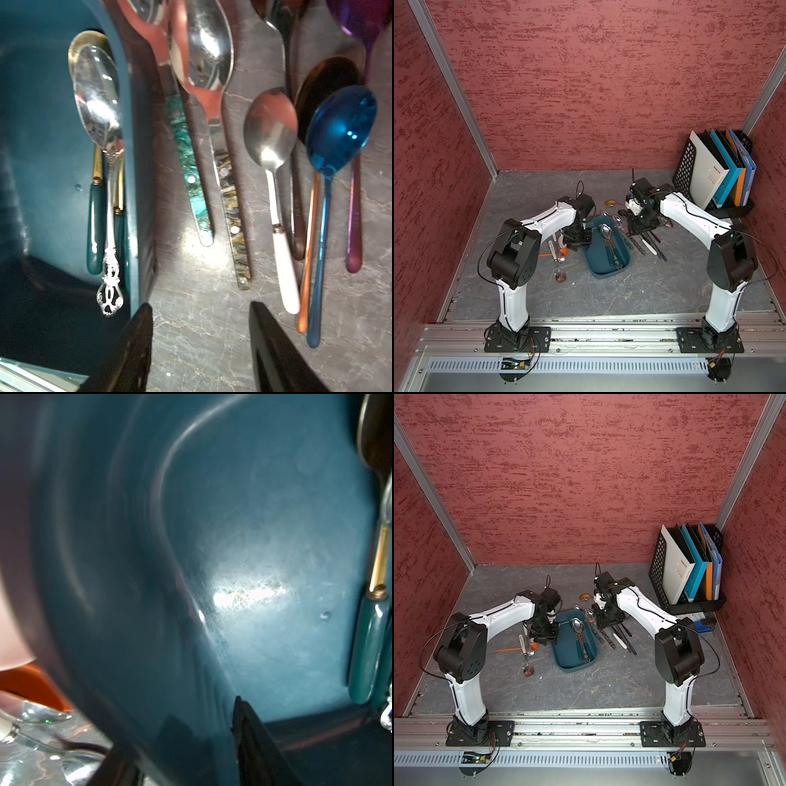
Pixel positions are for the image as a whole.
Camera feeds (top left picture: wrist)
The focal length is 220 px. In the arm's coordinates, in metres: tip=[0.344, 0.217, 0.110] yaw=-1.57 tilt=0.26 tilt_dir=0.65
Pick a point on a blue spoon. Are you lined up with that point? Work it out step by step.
Blue spoon: at (335, 136)
Spot straight below the gripper: (220, 224)
Error right in the image ≈ 0.071 m
Error up in the image ≈ 0.070 m
Image right, in the arm's axes = (cos(yaw), sin(yaw)) = (cos(-1.57), sin(-1.57)) = (0.001, -1.000)
Image up, in the arm's axes = (-sin(yaw), cos(yaw)) = (1.000, 0.001)
Move = error right * image right + error up * image up = 0.071 * (0.001, -1.000) + 0.070 * (1.000, 0.001) = (0.070, -0.071) m
Target = tip + move = (0.344, 0.217) + (0.070, -0.071) = (0.414, 0.146) m
Distance to move = sqrt(0.070^2 + (-0.071)^2) = 0.100 m
Lined up (within 0.02 m)? 0.100 >= 0.02, so no
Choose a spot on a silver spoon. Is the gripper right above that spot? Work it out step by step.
Silver spoon: at (101, 112)
Spot straight below the gripper: (220, 224)
Error right in the image ≈ -0.080 m
Error up in the image ≈ 0.084 m
Image right, in the arm's axes = (cos(yaw), sin(yaw)) = (cos(-1.57), sin(-1.57)) = (0.001, -1.000)
Image up, in the arm's axes = (-sin(yaw), cos(yaw)) = (1.000, 0.001)
Move = error right * image right + error up * image up = -0.080 * (0.001, -1.000) + 0.084 * (1.000, 0.001) = (0.084, 0.080) m
Target = tip + move = (0.344, 0.217) + (0.084, 0.080) = (0.428, 0.297) m
Distance to move = sqrt(0.084^2 + 0.080^2) = 0.116 m
Lined up (within 0.02 m)? 0.116 >= 0.02, so no
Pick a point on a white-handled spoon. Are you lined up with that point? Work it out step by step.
White-handled spoon: at (274, 136)
Spot straight below the gripper: (220, 224)
Error right in the image ≈ 0.037 m
Error up in the image ≈ 0.070 m
Image right, in the arm's axes = (cos(yaw), sin(yaw)) = (cos(-1.57), sin(-1.57)) = (0.001, -1.000)
Image up, in the arm's axes = (-sin(yaw), cos(yaw)) = (1.000, 0.001)
Move = error right * image right + error up * image up = 0.037 * (0.001, -1.000) + 0.070 * (1.000, 0.001) = (0.070, -0.037) m
Target = tip + move = (0.344, 0.217) + (0.070, -0.037) = (0.414, 0.180) m
Distance to move = sqrt(0.070^2 + (-0.037)^2) = 0.079 m
Lined up (within 0.02 m)? 0.079 >= 0.02, so no
